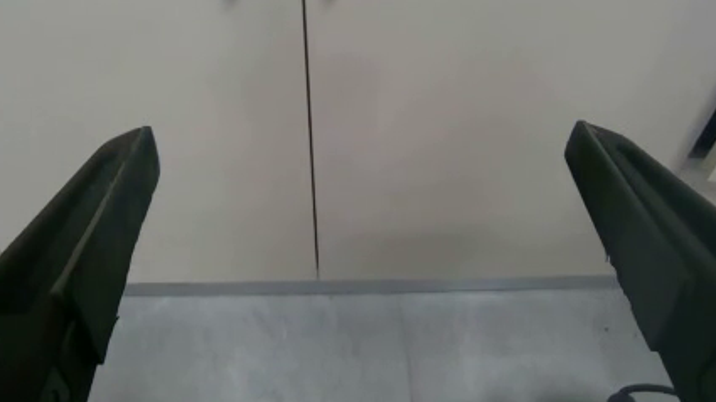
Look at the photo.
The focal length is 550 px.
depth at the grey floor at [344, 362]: 840 mm
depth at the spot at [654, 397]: 803 mm
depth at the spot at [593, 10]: 494 mm
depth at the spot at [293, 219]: 685 mm
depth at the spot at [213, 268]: 748 mm
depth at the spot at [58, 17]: 460 mm
